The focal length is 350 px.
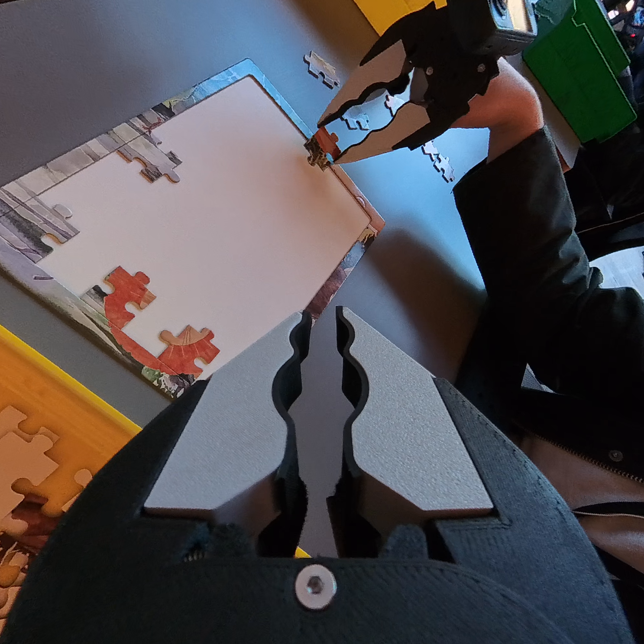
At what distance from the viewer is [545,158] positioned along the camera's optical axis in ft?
1.268

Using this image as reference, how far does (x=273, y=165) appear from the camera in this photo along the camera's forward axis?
351 mm

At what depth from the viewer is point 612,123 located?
0.806 meters

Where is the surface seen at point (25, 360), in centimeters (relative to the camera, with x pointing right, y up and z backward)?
(-11.0, -1.5, -13.1)

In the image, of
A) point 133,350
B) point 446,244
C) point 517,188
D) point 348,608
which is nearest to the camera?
point 348,608

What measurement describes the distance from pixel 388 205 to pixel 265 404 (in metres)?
0.396

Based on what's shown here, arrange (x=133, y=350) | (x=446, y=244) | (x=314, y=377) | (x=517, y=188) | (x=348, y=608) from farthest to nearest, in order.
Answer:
1. (x=446, y=244)
2. (x=517, y=188)
3. (x=314, y=377)
4. (x=133, y=350)
5. (x=348, y=608)

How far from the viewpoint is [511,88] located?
35.2 centimetres

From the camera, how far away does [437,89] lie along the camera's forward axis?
323 mm

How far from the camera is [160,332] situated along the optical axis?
0.253 meters

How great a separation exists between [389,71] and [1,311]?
357 mm

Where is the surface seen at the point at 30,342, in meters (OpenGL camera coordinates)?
(-0.175, -0.014, -0.212)

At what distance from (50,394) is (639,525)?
1.599ft

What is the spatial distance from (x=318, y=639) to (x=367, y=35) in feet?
2.052

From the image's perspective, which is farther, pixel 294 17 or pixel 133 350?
pixel 294 17

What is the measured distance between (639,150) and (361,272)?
39.22 inches

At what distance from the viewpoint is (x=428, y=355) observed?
1.331 feet

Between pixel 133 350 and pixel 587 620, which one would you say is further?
pixel 133 350

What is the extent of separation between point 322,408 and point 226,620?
0.880 ft

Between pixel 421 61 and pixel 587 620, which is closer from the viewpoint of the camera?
pixel 587 620

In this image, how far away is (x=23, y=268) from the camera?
0.723 ft

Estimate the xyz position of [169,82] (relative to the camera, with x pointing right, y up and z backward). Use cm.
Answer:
(-12.9, 20.0, -31.2)

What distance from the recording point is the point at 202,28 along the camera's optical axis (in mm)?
346
